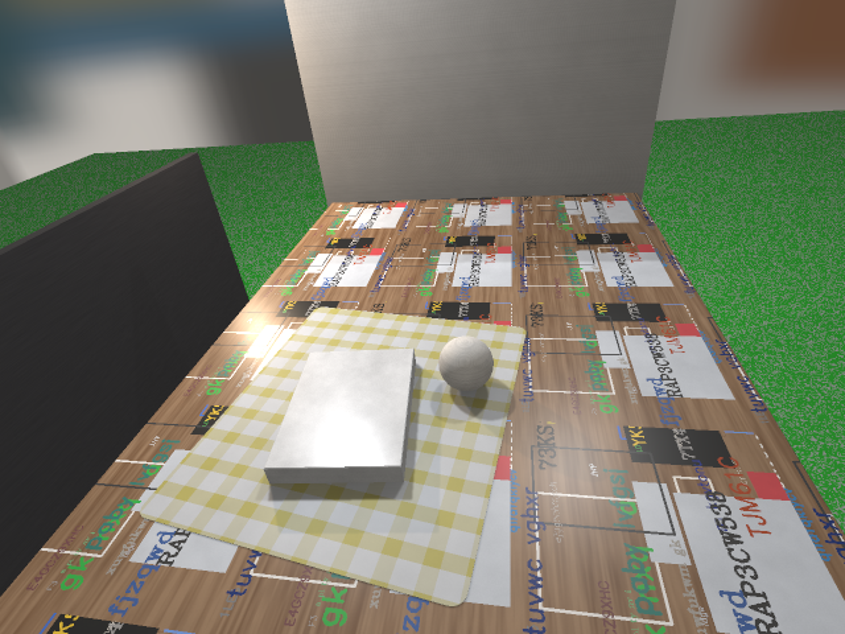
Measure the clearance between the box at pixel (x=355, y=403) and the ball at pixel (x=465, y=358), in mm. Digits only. 29
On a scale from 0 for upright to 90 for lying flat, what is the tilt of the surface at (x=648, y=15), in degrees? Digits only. 0
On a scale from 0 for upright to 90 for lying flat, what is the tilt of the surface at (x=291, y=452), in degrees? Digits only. 90
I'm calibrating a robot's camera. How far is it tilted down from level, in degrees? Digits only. 34
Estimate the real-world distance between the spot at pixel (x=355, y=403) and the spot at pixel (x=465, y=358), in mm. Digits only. 116
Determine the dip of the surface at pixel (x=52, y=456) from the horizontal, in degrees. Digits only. 90
